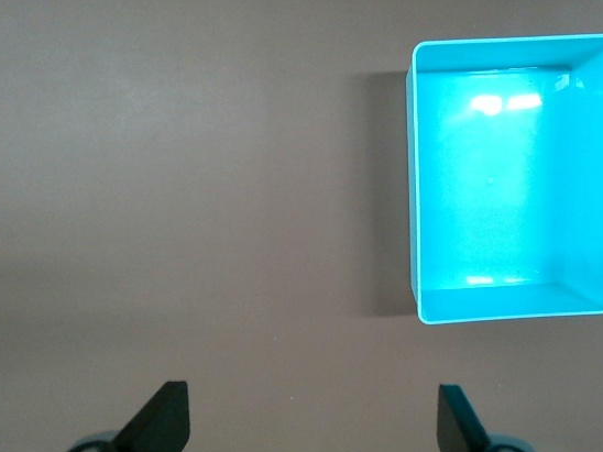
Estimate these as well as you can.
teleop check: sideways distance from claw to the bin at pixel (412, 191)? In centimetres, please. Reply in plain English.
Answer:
The TCP must translate sideways to align with the bin at pixel (412, 191), by 10.0 centimetres to the right.
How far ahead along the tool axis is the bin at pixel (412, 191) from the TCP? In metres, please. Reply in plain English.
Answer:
The axial distance from the jaws to the bin at pixel (412, 191) is 0.397 metres.
